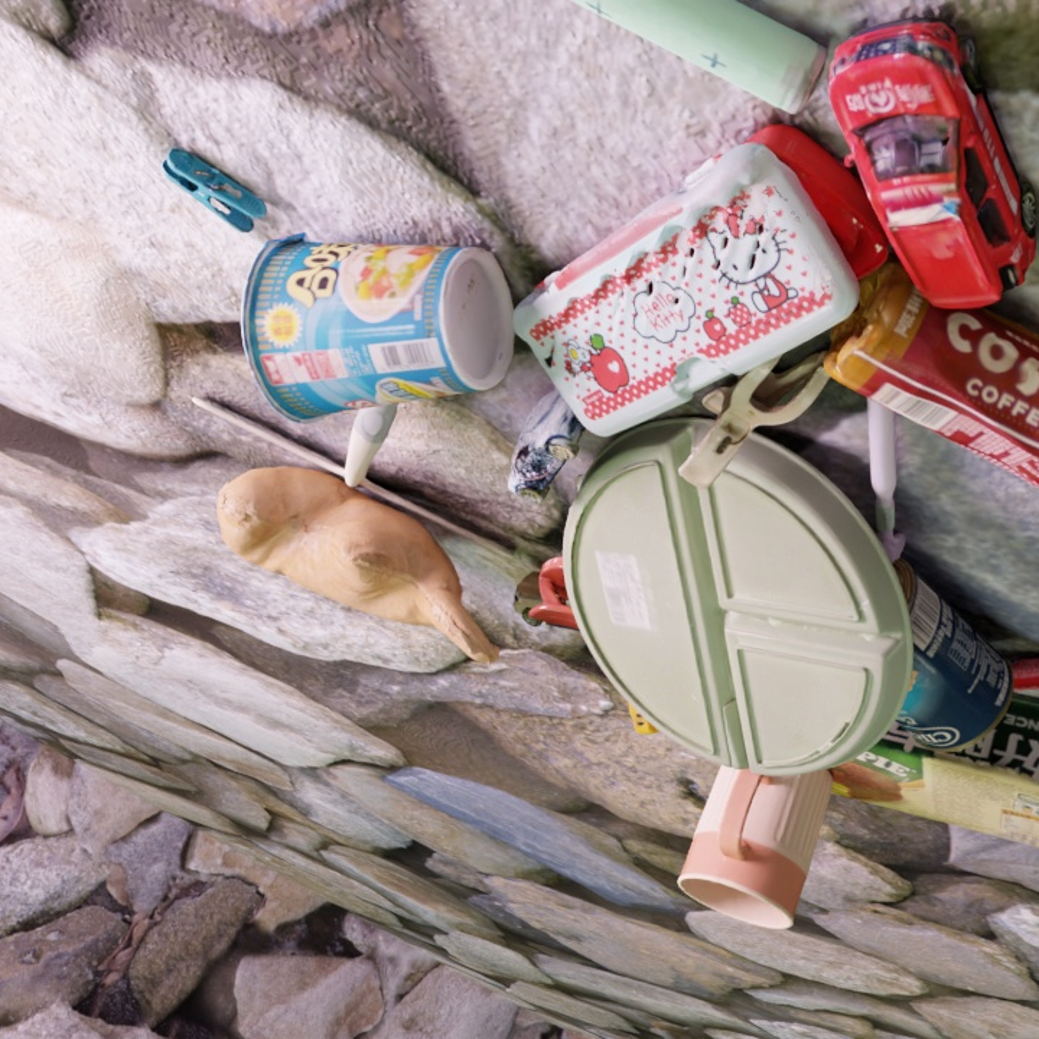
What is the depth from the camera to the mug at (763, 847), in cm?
90.4
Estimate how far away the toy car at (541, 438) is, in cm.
74.3
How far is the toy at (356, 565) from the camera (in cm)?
90.8
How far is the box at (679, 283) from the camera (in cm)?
58.8
